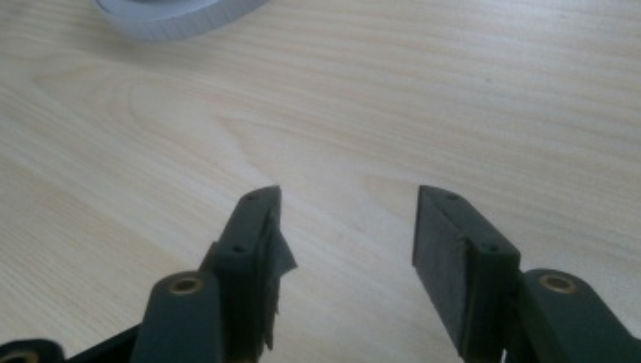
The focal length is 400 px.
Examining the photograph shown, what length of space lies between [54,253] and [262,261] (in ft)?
0.524

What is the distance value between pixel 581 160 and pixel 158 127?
19.5 cm

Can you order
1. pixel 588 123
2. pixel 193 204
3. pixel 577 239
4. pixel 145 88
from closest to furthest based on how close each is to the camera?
pixel 577 239, pixel 588 123, pixel 193 204, pixel 145 88

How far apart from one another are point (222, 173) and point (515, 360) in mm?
146

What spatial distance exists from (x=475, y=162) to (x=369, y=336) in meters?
0.079

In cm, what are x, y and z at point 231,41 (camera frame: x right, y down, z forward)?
(-5.2, -8.2, 23.4)

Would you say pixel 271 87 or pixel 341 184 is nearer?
pixel 341 184

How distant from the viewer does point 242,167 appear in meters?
0.185

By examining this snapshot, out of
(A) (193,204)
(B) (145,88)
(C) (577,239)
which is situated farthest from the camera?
(B) (145,88)

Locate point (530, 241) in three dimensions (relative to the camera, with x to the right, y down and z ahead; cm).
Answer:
(7.3, 2.1, 13.9)

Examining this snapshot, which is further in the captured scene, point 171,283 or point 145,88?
point 145,88

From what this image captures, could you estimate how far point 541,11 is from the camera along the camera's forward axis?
19.0cm

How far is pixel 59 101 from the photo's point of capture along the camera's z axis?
245 mm

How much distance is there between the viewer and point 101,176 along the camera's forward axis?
20.3 centimetres

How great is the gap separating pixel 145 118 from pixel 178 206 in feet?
0.216

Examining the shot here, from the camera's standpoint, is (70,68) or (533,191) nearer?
(533,191)

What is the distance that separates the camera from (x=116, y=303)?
0.165 m

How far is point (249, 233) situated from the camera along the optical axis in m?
0.080

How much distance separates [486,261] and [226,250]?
0.155 feet

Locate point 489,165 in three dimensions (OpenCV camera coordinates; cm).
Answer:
(6.6, -0.6, 15.6)

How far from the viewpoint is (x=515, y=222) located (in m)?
0.143

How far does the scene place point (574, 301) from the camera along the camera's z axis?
2.48 inches

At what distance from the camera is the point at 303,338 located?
14.0 centimetres
